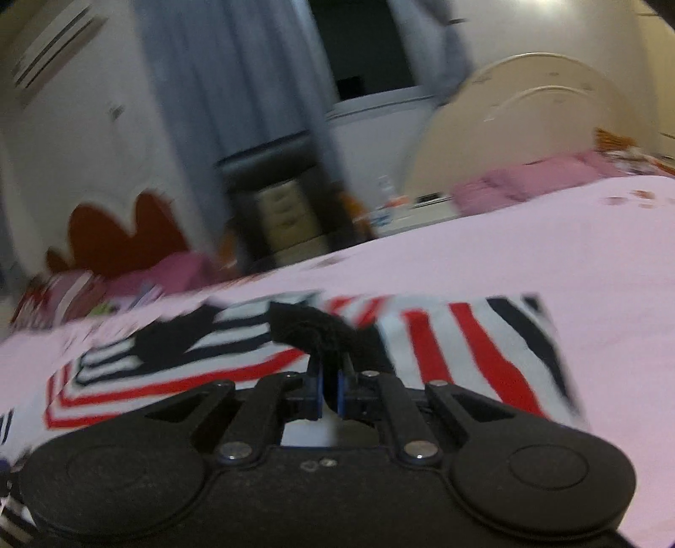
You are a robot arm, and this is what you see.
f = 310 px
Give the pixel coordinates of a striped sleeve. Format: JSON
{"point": [477, 350]}

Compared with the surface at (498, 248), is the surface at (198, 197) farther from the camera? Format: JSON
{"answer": true}

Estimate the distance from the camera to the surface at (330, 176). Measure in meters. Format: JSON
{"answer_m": 1.33}

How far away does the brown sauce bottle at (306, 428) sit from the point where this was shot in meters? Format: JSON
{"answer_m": null}

